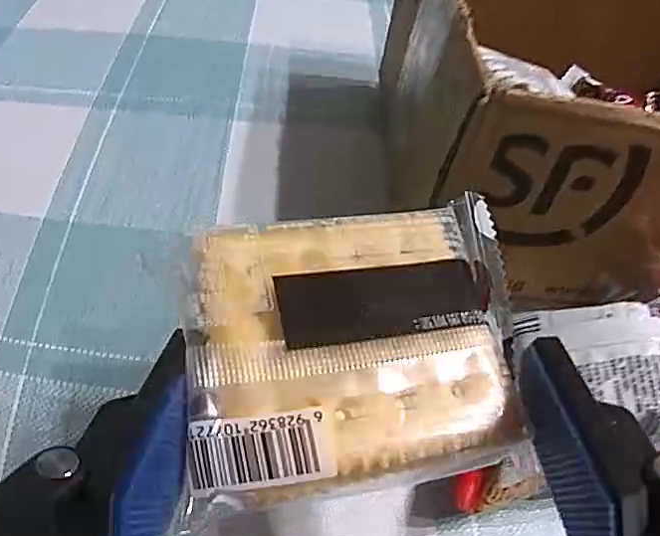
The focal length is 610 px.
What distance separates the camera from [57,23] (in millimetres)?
434

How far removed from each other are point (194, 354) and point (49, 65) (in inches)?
14.61

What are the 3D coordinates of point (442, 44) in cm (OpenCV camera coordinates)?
(5.0, -10.0, 25.9)

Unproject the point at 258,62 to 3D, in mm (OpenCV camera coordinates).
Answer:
(-54, -150, 430)

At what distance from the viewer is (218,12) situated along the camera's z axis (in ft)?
1.542

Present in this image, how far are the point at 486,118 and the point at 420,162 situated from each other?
0.228 ft

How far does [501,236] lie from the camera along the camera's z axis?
0.260 m

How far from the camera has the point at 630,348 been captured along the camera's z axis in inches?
8.86

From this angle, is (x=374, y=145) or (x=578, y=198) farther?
(x=374, y=145)

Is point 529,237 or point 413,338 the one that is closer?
point 413,338

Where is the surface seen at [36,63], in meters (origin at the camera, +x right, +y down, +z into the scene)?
(-0.219, -0.144, 0.397)

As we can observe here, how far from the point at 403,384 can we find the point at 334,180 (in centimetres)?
25.7

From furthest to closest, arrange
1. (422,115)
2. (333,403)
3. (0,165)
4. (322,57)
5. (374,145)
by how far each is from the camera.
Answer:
1. (322,57)
2. (374,145)
3. (0,165)
4. (422,115)
5. (333,403)

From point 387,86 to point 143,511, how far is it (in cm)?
34.5

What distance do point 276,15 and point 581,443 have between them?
1.537 ft

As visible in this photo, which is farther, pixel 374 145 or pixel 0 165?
pixel 374 145

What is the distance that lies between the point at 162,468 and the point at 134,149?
0.967 ft

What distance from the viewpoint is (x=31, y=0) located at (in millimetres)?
454

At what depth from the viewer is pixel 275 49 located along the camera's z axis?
1.456 feet

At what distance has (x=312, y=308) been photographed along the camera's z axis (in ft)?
0.389

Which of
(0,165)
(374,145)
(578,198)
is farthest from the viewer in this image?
(374,145)

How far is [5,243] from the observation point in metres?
0.294

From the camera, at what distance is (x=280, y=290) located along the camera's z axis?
0.393 feet
